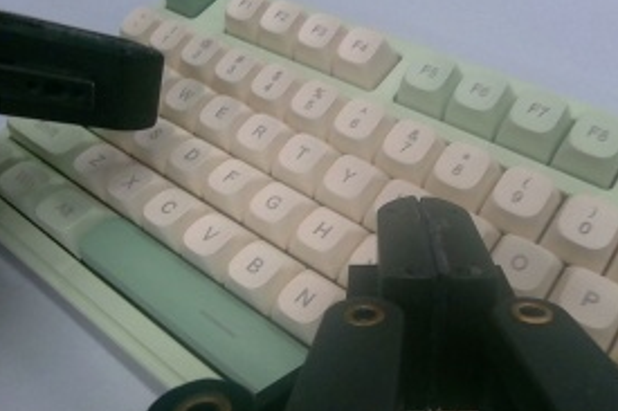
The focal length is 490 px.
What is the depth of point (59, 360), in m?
0.159
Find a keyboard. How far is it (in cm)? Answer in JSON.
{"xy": [189, 225], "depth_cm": 14.7}
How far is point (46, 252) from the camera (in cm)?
15.5
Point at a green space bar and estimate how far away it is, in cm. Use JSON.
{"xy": [234, 338], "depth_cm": 12.6}
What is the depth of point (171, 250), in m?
0.149
